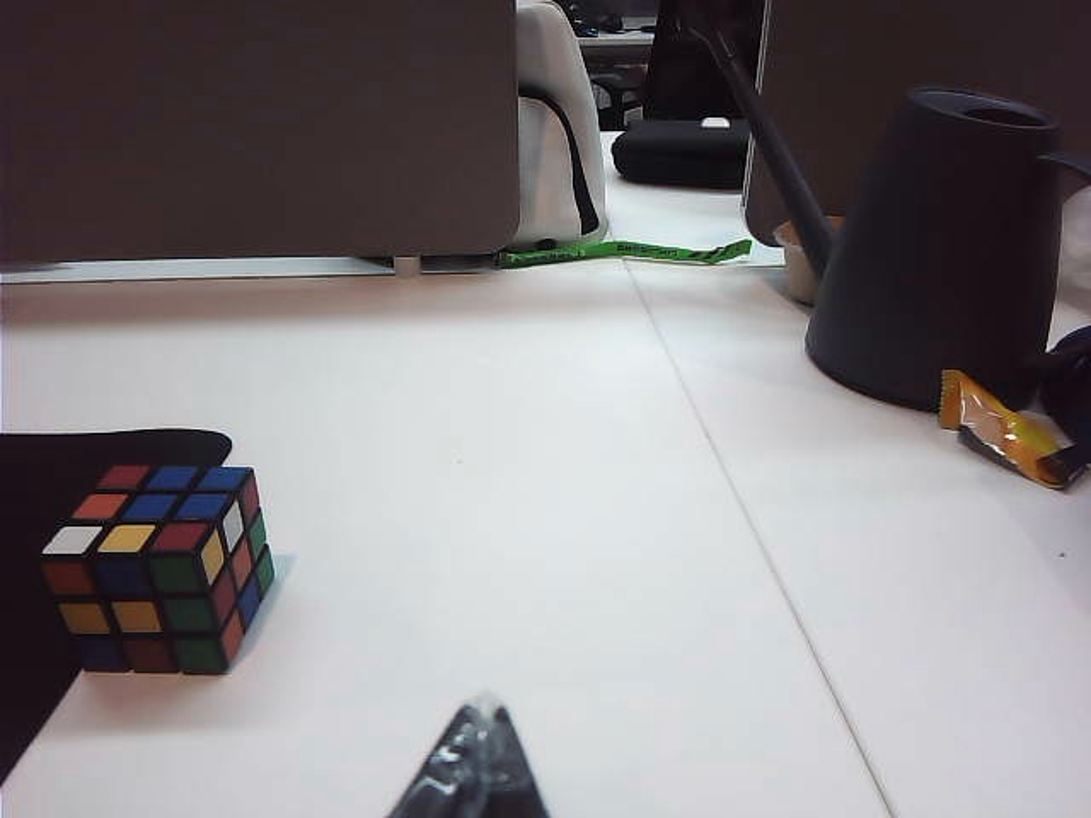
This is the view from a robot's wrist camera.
**Question:** What would you say the width of the cube is? Give it in m.
**Answer:** 0.087 m

**Question:** Depth reading at the dark watering can? Give it in m.
**Answer:** 0.448 m

**Question:** How far does the camera sit from the orange wrapper? Give it in m.
**Answer:** 0.437 m

